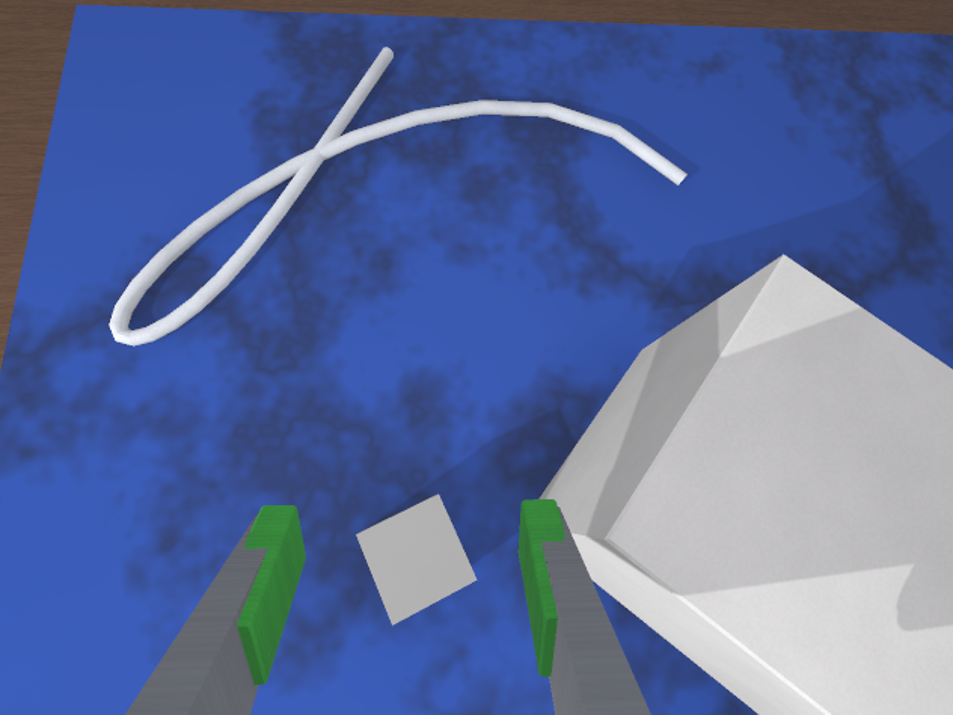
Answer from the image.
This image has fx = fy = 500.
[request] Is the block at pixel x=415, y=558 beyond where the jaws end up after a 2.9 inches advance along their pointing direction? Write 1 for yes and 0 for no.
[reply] 0
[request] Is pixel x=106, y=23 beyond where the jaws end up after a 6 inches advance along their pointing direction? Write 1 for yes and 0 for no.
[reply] 1
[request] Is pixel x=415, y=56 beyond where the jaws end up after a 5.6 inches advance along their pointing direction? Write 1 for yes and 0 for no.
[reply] 1
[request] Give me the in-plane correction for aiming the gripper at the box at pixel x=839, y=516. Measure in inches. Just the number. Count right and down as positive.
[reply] (4.1, -0.1)
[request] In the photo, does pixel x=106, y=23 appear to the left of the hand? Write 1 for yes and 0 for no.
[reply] 1
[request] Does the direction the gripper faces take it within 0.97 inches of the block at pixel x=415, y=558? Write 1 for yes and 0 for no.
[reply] 0
